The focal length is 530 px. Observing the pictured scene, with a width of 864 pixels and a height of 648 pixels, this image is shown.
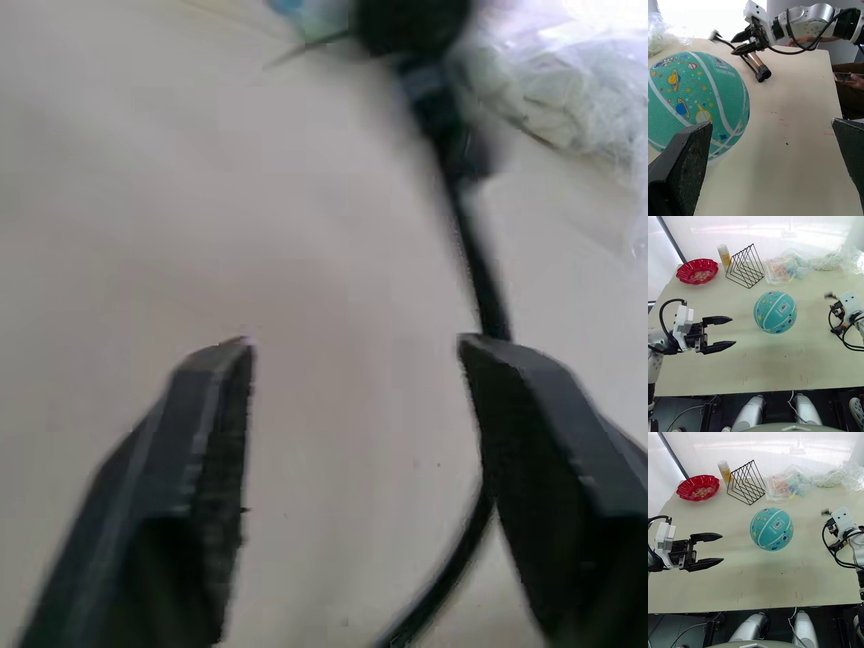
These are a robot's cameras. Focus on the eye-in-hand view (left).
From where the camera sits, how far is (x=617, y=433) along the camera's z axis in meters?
0.07

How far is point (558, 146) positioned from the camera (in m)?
0.41

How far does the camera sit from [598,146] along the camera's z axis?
0.41 meters

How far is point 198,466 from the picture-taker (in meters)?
0.06

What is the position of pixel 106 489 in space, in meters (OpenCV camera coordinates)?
(-0.025, 0.019, 0.061)

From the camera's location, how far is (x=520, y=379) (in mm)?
75

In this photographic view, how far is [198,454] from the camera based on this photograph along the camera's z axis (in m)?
0.06

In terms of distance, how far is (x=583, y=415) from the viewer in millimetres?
68

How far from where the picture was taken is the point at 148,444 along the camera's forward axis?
0.209ft

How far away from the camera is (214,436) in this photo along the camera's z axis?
2.65 inches

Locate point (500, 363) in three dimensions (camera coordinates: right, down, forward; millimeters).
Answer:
(27, 6, 82)
